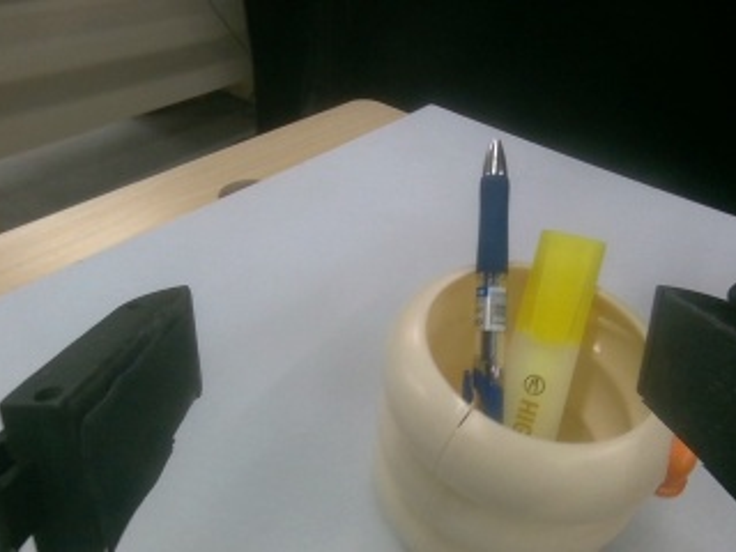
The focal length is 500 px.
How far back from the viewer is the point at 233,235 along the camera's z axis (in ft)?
1.199

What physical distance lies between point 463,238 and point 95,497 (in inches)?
13.31

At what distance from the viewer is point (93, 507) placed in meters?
0.062

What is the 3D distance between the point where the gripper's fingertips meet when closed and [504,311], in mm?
82

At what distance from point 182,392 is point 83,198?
174.5 centimetres

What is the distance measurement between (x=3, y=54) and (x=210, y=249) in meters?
1.241

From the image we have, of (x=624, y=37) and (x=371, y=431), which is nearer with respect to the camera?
(x=371, y=431)

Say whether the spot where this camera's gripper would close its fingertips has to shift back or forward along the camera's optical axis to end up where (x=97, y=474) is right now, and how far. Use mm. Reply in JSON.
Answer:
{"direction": "back", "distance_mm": 50}

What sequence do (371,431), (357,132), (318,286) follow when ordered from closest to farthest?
1. (371,431)
2. (318,286)
3. (357,132)

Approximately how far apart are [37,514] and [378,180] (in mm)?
394

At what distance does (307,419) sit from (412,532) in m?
0.082

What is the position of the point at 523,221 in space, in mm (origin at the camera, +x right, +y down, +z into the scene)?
(124, -43, 400)

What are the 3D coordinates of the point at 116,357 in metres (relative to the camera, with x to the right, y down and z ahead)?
(-0.035, 0.011, 0.070)

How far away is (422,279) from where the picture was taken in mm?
341

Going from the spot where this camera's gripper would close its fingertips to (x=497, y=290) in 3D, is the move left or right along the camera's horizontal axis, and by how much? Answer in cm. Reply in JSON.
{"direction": "right", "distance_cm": 3.8}

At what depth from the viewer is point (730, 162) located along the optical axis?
28.76 inches

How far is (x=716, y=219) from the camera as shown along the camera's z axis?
1.358 ft

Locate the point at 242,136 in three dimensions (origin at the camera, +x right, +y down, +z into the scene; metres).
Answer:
(-0.490, -0.544, 1.950)

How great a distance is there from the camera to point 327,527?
214 mm

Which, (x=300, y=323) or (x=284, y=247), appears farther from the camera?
(x=284, y=247)

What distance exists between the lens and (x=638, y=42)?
74.6 centimetres

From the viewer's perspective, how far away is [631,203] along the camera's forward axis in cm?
42.8

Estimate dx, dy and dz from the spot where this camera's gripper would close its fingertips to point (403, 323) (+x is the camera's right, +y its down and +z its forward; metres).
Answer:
(0.003, 0.009, 0.065)

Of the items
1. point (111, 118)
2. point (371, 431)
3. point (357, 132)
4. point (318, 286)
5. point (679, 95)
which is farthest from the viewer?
point (111, 118)

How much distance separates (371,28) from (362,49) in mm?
72

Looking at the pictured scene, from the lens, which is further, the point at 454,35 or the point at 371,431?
the point at 454,35

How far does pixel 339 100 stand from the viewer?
1443mm
